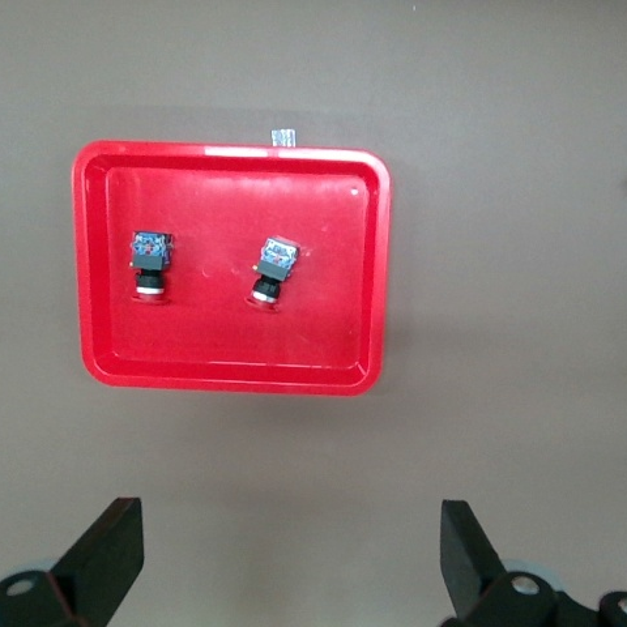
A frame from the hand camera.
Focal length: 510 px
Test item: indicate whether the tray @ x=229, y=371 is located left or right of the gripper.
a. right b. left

b

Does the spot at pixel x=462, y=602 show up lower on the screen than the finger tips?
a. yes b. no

a

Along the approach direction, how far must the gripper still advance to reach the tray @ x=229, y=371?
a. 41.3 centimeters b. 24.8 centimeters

a

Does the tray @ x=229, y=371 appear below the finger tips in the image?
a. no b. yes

a

